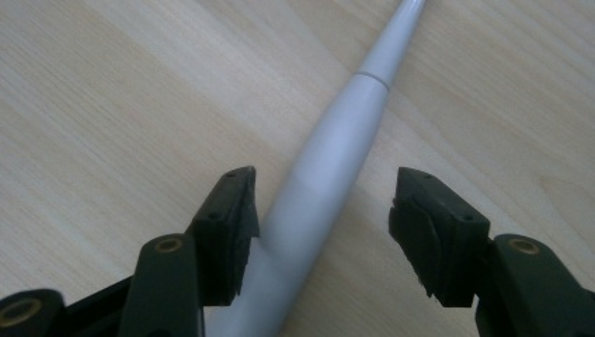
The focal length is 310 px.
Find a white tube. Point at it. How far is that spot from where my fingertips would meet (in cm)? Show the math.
Where the fingertips would meet: at (321, 186), depth ≈ 11.2 cm
White tube: at (310, 200), depth ≈ 11.8 cm
Ahead = object depth - fingertip depth = 11.8 - 11.2 = 0.6 cm
Right of the fingertips ≈ -0.3 cm
Down from the fingertips ≈ 0.6 cm
Total distance = √(ahead² + right² + down²) = √(0.6² + (-0.3)² + 0.6²) = 0.9 cm
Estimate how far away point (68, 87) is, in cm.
13.4
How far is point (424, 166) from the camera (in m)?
0.136
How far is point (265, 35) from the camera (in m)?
0.139
